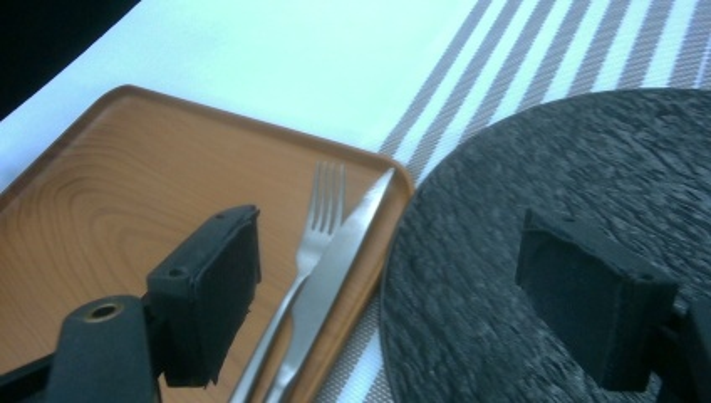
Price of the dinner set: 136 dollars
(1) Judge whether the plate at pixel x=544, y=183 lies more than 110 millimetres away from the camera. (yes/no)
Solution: yes
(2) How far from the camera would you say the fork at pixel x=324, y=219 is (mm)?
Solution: 222 millimetres
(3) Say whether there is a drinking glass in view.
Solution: No, there is no drinking glass in view.
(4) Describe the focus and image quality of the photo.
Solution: Slightly soft and grainy
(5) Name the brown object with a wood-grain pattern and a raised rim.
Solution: It is a tray.
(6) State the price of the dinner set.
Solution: The dinner set costs 136 dollars.
